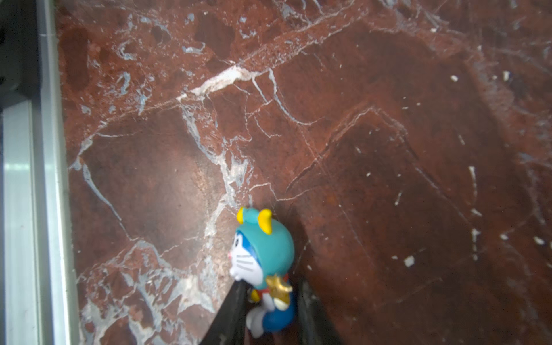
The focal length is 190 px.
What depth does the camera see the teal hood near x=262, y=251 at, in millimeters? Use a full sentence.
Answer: The range from the camera to the teal hood near x=262, y=251 is 82 mm.
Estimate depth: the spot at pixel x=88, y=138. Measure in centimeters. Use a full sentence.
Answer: The distance between the lens and the spot at pixel x=88, y=138 is 12.9 cm.
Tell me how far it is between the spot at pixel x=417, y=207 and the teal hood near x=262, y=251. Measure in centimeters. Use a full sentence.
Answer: The straight-line distance between the spot at pixel x=417, y=207 and the teal hood near x=262, y=251 is 8.2 cm.
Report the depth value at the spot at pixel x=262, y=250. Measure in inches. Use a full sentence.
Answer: The spot at pixel x=262, y=250 appears at a camera distance of 3.2 in.
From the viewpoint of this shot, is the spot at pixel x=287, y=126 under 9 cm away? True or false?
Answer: False
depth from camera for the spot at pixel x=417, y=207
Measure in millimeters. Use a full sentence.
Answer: The estimated depth of the spot at pixel x=417, y=207 from the camera is 100 mm.
